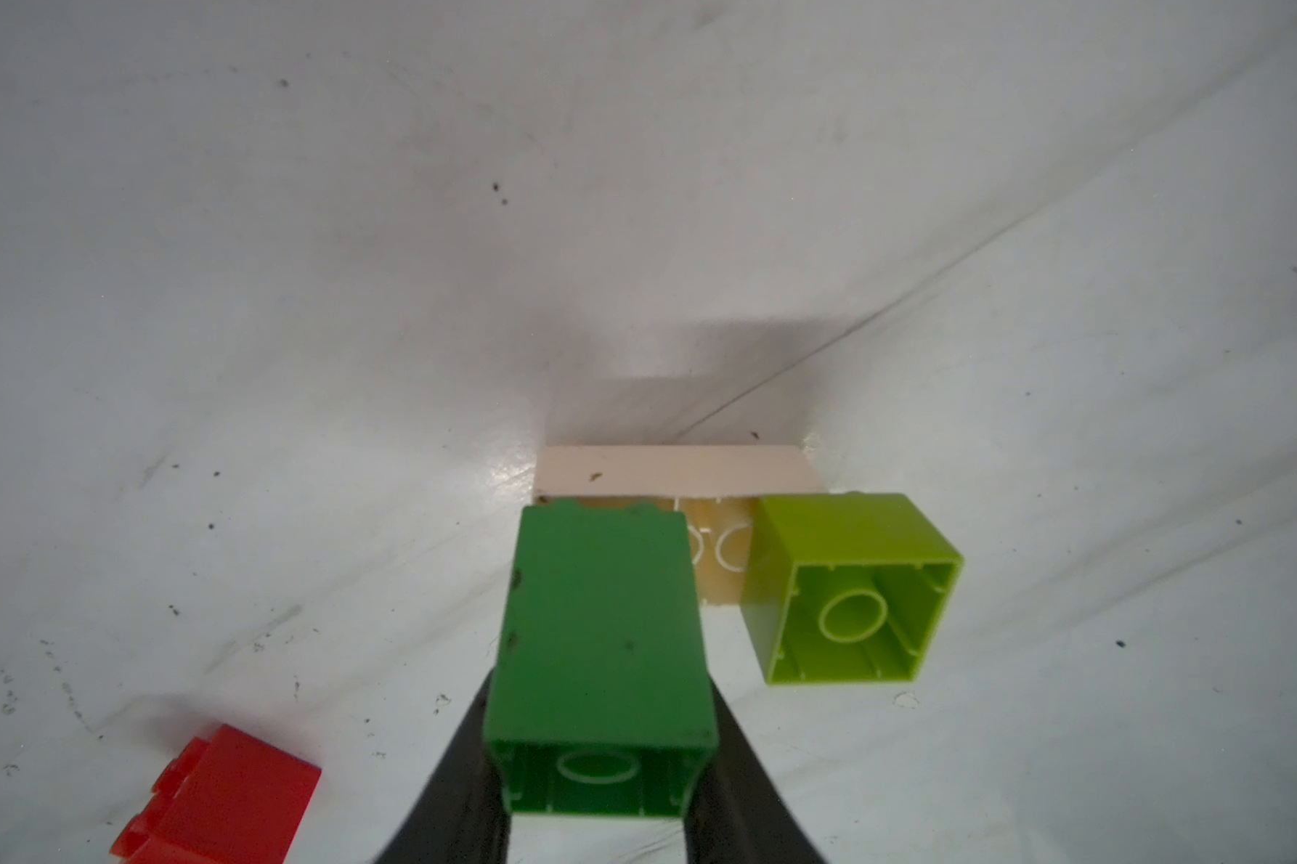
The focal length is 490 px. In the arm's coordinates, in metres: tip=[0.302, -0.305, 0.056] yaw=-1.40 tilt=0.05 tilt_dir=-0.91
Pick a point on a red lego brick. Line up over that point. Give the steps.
Red lego brick: at (232, 796)
Where the gripper would land: (594, 540)
Offset right in the image ~ -0.118 m
Offset up in the image ~ -0.084 m
Image right, in the arm's axes = (cos(yaw), sin(yaw)) = (cos(-1.40), sin(-1.40)) = (0.170, -0.985)
Image up, in the arm's axes = (-sin(yaw), cos(yaw)) = (0.985, 0.170)
Move = offset right * image right + offset up * image up = -0.118 * (0.170, -0.985) + (-0.084) * (0.985, 0.170) = (-0.103, 0.102) m
Target = tip + move = (0.302, -0.305) + (-0.103, 0.102) = (0.199, -0.203) m
Distance to move = sqrt((-0.103)**2 + 0.102**2) = 0.145 m
Lined up before the move (within 0.02 m)? 0.145 >= 0.02, so no
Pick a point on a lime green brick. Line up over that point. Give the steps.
Lime green brick: at (851, 565)
Where the gripper would land: (594, 540)
Offset right in the image ~ 0.046 m
Offset up in the image ~ 0.025 m, after correcting for the viewing angle (in raw pixels, the point is below the landing spot)
Image right, in the arm's axes = (cos(yaw), sin(yaw)) = (cos(-1.40), sin(-1.40)) = (0.170, -0.985)
Image up, in the arm's axes = (-sin(yaw), cos(yaw)) = (0.985, 0.170)
Move = offset right * image right + offset up * image up = 0.046 * (0.170, -0.985) + 0.025 * (0.985, 0.170) = (0.032, -0.041) m
Target = tip + move = (0.302, -0.305) + (0.032, -0.041) = (0.334, -0.346) m
Distance to move = sqrt(0.032**2 + (-0.041)**2) = 0.052 m
Lined up before the move (within 0.02 m)? 0.052 >= 0.02, so no
